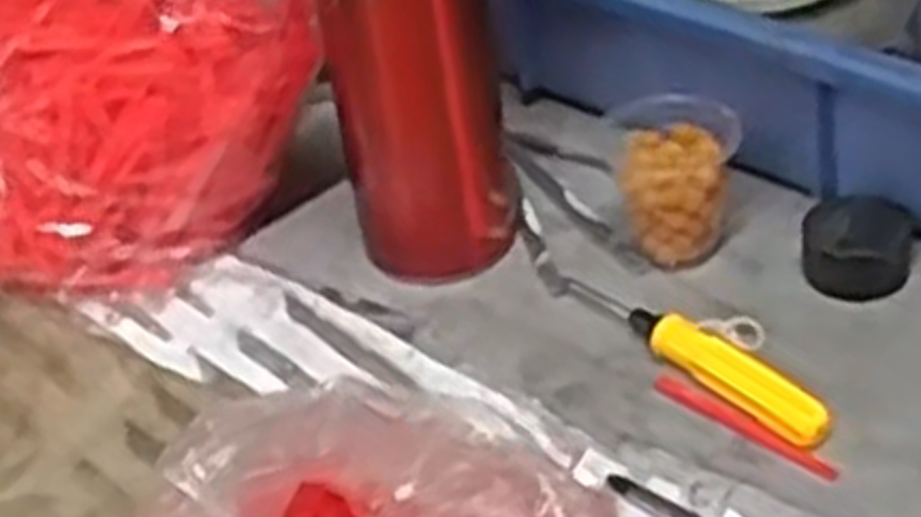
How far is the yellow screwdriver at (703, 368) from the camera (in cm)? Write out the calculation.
Opposite edges: (567, 275), (826, 440)
Actual size parallel to the image plane ≈ 10.4 cm
Apparent size = sqrt((826 - 567)^2 + (440 - 275)^2) = 307 px
Focal length ≈ 1580 px
Depth = focal length * actual size / apparent size = 1580 * 10.4 / 307 = 53.5 cm
